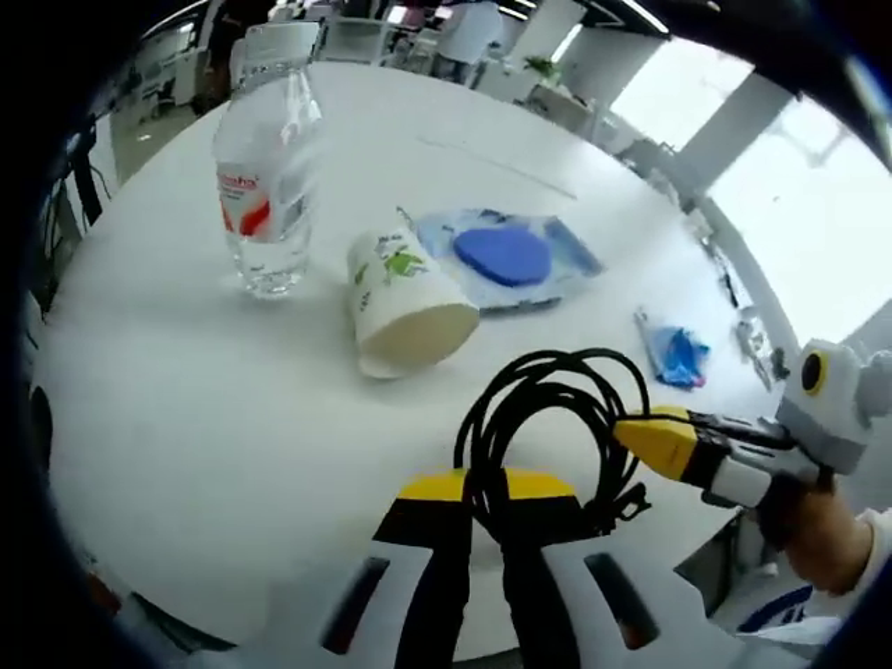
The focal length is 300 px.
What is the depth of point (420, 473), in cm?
16.5
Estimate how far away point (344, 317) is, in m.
0.192
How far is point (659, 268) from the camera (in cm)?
48.5
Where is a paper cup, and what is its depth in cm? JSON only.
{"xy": [413, 314], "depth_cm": 14.4}
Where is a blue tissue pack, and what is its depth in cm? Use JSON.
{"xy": [512, 264], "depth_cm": 26.9}
